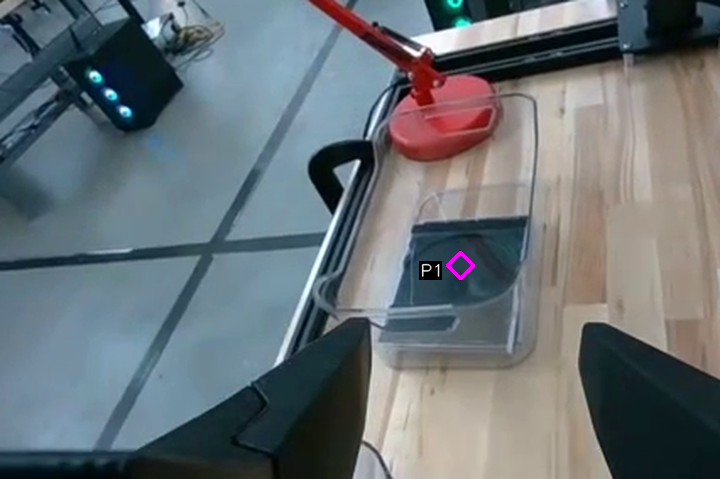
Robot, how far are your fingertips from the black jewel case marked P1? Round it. roughly 0.42 metres
